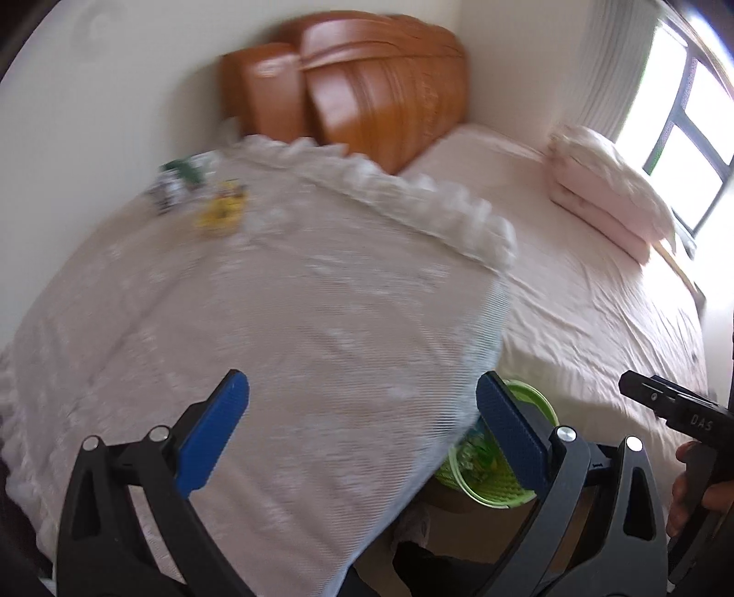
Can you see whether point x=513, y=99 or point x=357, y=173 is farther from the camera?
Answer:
point x=513, y=99
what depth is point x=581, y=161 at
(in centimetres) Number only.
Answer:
77.1
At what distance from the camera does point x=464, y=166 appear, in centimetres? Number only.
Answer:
102.8
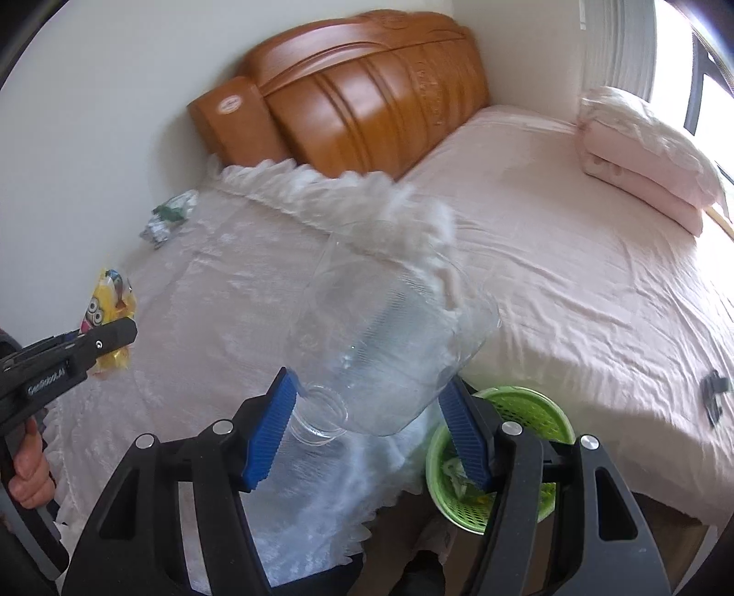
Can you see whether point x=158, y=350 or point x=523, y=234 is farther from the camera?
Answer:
point x=523, y=234
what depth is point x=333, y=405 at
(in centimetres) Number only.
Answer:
13.5
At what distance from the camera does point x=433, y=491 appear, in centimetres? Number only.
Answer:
37.2
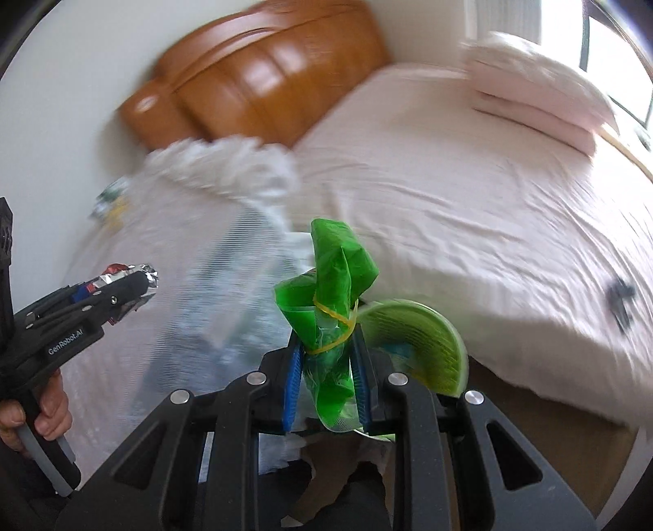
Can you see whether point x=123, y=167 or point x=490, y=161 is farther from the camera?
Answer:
point x=490, y=161
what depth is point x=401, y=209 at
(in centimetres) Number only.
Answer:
60.7
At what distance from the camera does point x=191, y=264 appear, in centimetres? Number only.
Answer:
26.0
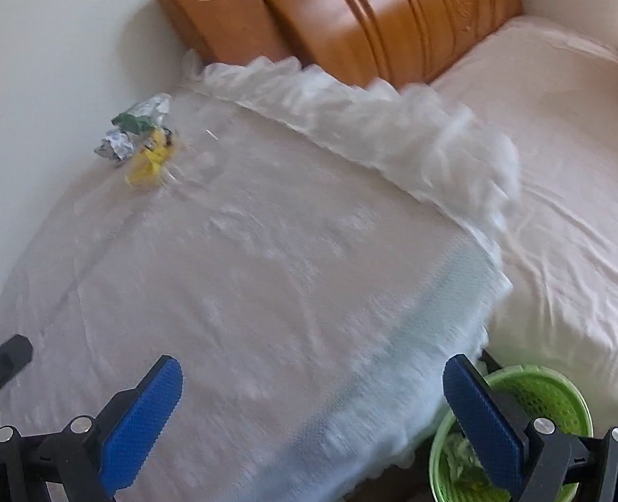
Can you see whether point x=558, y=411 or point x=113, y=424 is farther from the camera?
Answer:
point x=558, y=411
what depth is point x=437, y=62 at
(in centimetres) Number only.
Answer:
72.8
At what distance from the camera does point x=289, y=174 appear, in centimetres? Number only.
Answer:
27.3
